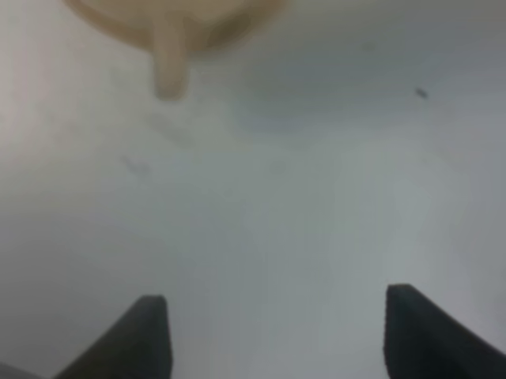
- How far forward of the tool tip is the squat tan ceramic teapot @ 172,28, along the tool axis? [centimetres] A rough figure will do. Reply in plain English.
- In the pointing direction, the distance still to close between the jaws and the squat tan ceramic teapot @ 172,28 is 11 cm.
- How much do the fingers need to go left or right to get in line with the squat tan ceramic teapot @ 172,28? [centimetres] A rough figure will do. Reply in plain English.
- For the fingers to line up with the squat tan ceramic teapot @ 172,28, the hand should shift 3 cm to the left.
